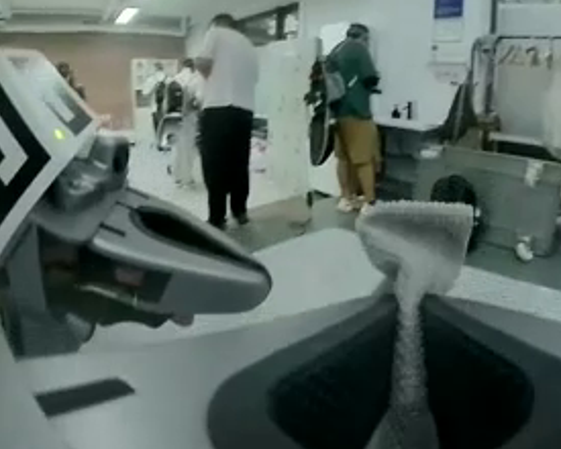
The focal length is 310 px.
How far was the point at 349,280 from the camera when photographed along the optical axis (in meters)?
0.517

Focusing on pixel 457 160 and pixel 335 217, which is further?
pixel 335 217

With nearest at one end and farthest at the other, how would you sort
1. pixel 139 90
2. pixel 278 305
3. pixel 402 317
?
pixel 402 317
pixel 278 305
pixel 139 90

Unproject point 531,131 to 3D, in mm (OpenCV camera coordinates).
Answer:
(1850, -636, 1718)

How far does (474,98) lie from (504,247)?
119.0 centimetres

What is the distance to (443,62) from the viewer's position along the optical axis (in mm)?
2017

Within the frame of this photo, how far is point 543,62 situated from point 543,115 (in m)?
0.414

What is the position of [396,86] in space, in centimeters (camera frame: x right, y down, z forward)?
(99.9, -124.3, 247.7)

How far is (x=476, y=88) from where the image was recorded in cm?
187.3

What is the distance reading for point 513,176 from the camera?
5.144ft

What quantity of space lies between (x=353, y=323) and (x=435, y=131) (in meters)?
2.478

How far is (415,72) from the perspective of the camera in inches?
89.47

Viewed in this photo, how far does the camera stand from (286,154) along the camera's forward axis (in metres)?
3.465

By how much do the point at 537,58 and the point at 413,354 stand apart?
8.152ft

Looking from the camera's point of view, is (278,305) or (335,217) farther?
(335,217)

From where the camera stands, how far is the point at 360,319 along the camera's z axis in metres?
0.090

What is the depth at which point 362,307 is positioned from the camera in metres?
0.099

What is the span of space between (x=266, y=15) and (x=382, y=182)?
3276 mm

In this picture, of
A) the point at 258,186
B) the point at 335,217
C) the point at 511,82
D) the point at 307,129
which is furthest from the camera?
the point at 258,186

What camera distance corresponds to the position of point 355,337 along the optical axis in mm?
83

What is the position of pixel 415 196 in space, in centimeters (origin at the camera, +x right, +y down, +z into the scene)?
(103.0, -18.7, 226.5)

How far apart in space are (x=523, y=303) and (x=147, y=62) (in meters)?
6.041
